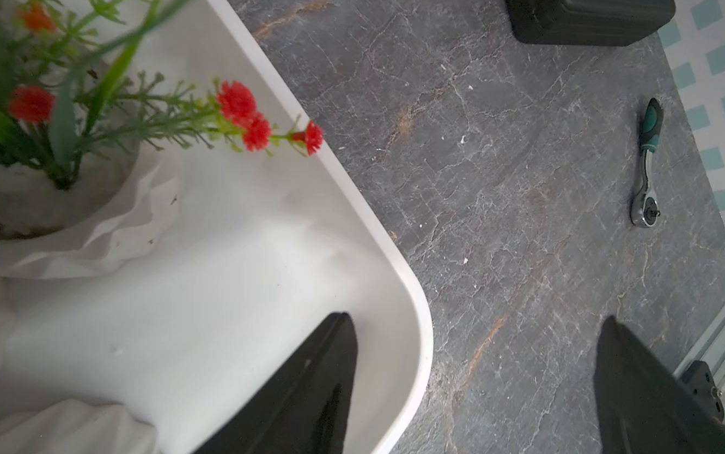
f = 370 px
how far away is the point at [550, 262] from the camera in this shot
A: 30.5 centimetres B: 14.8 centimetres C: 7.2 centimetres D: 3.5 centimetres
A
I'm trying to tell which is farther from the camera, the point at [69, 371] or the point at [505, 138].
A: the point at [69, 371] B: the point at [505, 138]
B
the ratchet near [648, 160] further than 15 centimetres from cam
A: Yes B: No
A
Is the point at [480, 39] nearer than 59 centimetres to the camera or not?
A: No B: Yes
B
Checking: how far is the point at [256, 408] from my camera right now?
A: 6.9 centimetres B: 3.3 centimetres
A
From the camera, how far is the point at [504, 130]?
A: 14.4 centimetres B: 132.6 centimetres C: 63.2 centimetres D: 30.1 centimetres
D
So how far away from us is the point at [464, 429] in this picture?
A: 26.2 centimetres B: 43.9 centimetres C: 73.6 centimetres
A
